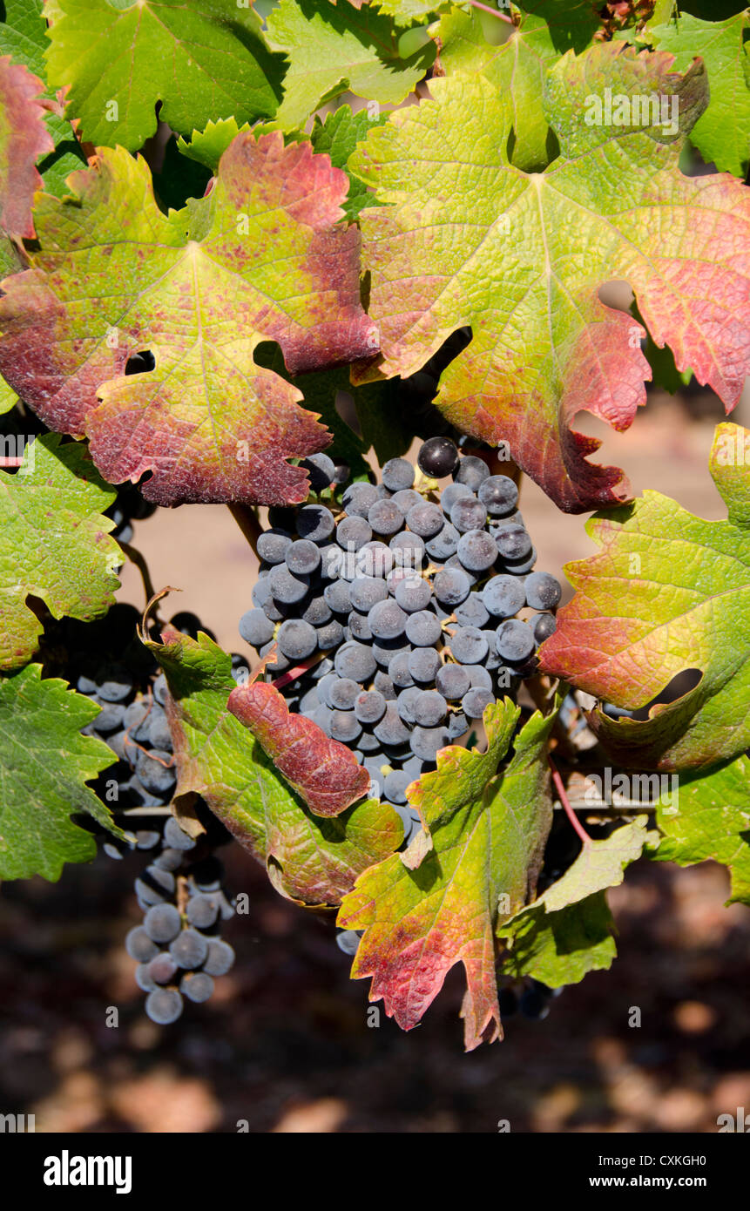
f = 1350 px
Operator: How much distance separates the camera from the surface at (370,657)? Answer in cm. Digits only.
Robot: 44.0
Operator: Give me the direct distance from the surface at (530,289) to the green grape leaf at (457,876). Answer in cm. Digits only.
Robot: 18.7
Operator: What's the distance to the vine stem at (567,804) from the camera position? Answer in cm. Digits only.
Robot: 47.5
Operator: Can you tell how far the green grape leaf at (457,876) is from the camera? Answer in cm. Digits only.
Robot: 43.3
